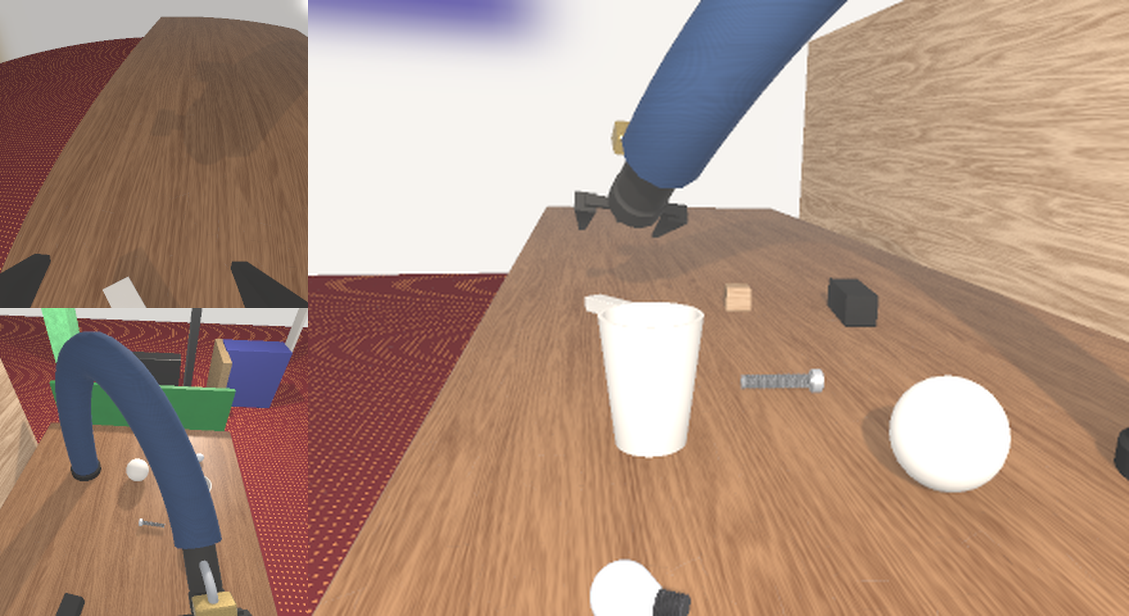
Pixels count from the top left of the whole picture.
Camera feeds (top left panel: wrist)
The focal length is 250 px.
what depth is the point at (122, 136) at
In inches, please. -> Its depth is about 12.6 in.
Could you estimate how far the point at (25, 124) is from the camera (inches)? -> About 78.0 in.
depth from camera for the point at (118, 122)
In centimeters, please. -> It's roughly 34.9 cm from the lens.
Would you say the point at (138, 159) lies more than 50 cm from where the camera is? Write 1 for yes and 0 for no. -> 0
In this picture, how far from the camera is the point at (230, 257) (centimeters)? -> The camera is 18.2 cm from the point at (230, 257).
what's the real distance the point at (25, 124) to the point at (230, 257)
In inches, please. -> I get 86.0 in.
